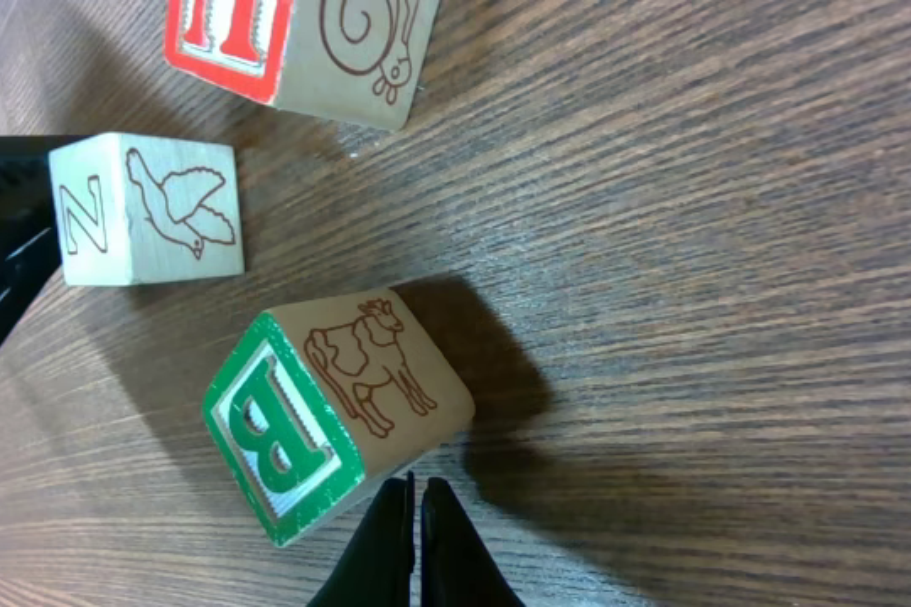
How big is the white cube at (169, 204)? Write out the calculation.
Actual size ≈ 3.9 cm
Edges: (55, 215), (237, 198)
Size in pixels = √((237 - 55)² + (215 - 198)²) = 183 px
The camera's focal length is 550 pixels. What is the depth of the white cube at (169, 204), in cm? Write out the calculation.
Distance = focal length · actual size / size in pixels = 550 · 3.9 / 183 = 11.7 cm
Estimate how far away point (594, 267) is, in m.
0.082
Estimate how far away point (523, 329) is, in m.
0.090
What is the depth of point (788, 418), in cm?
7.0
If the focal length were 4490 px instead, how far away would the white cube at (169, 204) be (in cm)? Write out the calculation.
Distance = focal length · actual size / size in pixels = 4490 · 3.9 / 183 = 95.7 cm
